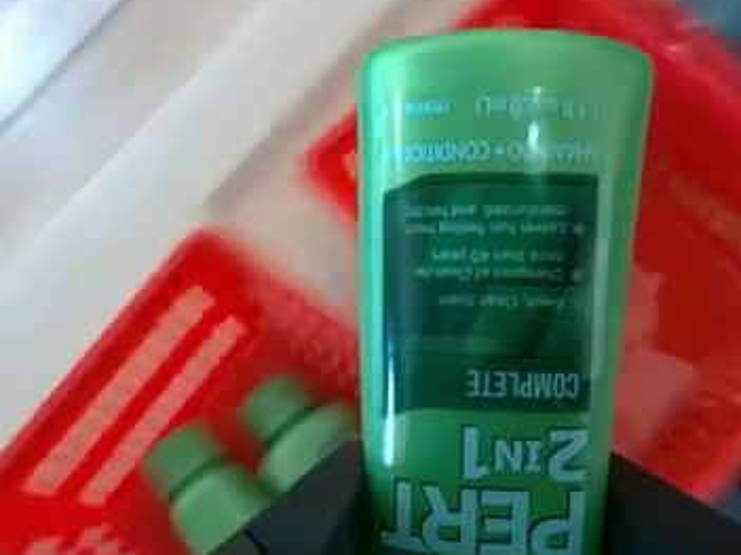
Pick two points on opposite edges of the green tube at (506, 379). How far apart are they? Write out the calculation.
Real span ≈ 3.1 cm
Edges: (364, 379), (615, 379)
Span in pixels = 615 - 364 = 251 px
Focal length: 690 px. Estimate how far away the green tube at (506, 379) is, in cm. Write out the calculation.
Depth = focal length · real span / span in pixels = 690 · 3.1 / 251 = 8.5 cm
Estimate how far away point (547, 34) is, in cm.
7.8
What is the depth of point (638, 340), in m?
0.259
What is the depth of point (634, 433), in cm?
25.4
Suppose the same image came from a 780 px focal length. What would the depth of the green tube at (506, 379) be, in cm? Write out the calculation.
Depth = focal length · real span / span in pixels = 780 · 3.1 / 251 = 9.6 cm
